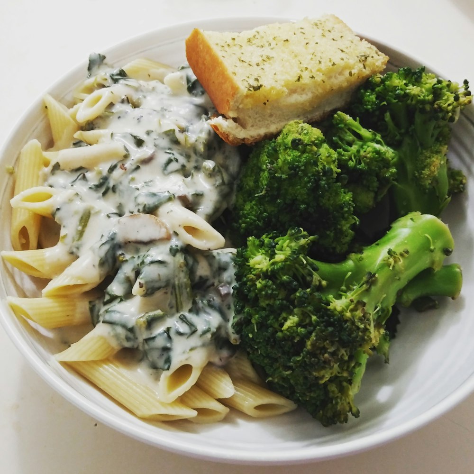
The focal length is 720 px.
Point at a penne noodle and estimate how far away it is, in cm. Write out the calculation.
Location: (130, 391)
Edge pixels: (68, 362), (192, 417)
Span in pixels = √((192 − 68)² + (417 − 362)²) = 136 px
Real span ≈ 5.0 cm
Distance = focal length × real span / span in pixels = 720 × 5.0 / 136 = 26.5 cm
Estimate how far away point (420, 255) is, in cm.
28.4
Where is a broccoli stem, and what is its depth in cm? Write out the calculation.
Location: (393, 257)
Edge pixels: (322, 291), (450, 232)
Span in pixels = √((450 − 322)² + (291 − 232)²) = 141 px
Real span ≈ 5.5 cm
Distance = focal length × real span / span in pixels = 720 × 5.5 / 141 = 28.1 cm
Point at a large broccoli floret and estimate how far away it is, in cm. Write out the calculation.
Location: (326, 309)
Edge pixels: (258, 364), (436, 218)
Span in pixels = √((436 − 258)² + (364 − 218)²) = 230 px
Real span ≈ 8.5 cm
Distance = focal length × real span / span in pixels = 720 × 8.5 / 230 = 26.6 cm
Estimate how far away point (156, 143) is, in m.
0.308
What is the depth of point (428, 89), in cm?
30.3
